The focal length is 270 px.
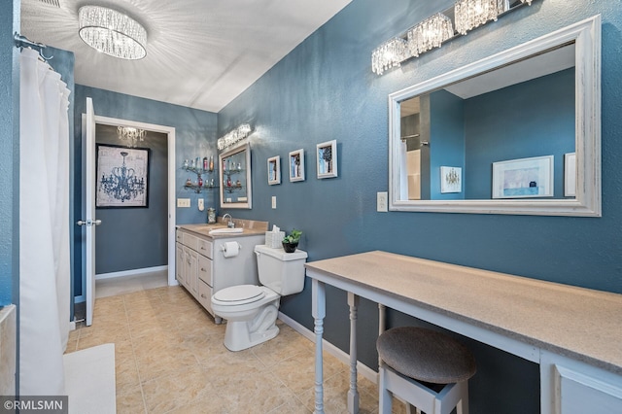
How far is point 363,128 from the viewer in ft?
5.53

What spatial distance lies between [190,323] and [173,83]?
2.47m

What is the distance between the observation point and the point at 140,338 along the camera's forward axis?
2176 mm

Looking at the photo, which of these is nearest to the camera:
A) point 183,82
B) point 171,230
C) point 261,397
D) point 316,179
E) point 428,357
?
point 428,357

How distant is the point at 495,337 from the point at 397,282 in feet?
1.22

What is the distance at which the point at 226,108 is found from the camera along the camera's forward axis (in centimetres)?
356

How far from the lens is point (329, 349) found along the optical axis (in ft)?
6.41

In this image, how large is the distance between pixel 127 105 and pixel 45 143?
2.28 m

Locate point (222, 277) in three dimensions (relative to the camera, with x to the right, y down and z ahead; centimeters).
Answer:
(-78, 62, 239)

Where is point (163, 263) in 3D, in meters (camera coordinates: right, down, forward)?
(-2.35, 0.91, 4.32)

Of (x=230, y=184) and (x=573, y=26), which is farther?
(x=230, y=184)

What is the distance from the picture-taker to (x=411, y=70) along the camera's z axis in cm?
142

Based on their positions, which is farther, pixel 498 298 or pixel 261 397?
pixel 261 397

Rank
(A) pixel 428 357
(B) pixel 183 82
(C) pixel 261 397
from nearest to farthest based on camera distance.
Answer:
1. (A) pixel 428 357
2. (C) pixel 261 397
3. (B) pixel 183 82

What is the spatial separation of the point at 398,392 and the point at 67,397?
1.66m

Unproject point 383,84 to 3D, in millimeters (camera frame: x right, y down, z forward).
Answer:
(418, -710, 1564)

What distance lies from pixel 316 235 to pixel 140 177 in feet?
11.0

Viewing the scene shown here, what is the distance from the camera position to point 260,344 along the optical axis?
2084mm

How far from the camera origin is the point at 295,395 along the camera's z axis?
1538 mm

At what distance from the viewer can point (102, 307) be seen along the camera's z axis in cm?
280

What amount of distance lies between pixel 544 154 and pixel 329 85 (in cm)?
136

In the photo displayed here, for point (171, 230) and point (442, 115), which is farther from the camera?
point (171, 230)

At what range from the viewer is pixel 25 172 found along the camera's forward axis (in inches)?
45.6
